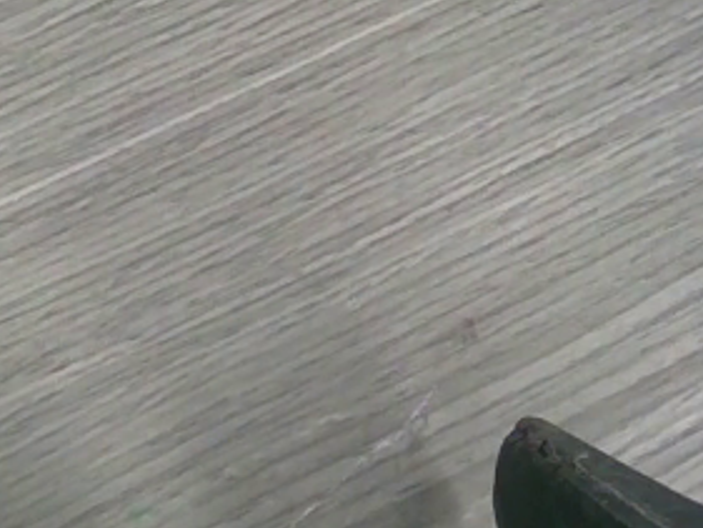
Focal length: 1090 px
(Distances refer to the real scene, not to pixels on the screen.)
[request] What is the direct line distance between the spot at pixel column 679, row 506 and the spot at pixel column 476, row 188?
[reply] 4 inches.
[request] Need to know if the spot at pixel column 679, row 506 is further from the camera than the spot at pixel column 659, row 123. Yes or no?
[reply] No.
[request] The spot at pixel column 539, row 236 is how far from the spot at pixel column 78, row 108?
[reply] 3 inches.
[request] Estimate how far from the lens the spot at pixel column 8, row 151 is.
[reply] 8 inches.
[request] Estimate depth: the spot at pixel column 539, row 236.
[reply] 8 inches.
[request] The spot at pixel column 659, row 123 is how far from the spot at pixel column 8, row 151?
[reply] 5 inches.
